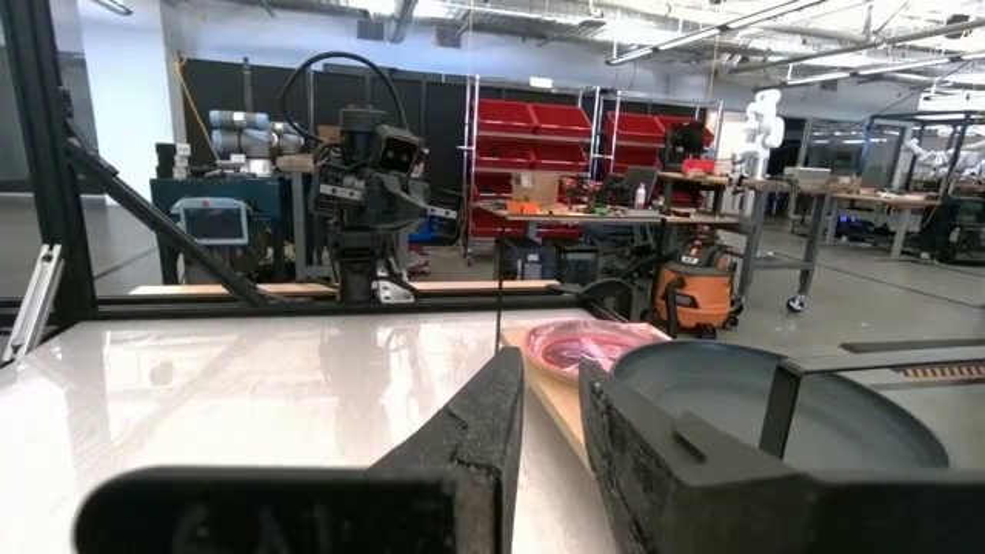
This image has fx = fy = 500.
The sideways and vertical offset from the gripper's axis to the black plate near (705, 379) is 15 centimetres to the right and 14 centimetres down.
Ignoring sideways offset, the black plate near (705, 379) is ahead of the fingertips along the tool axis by 22 centimetres.
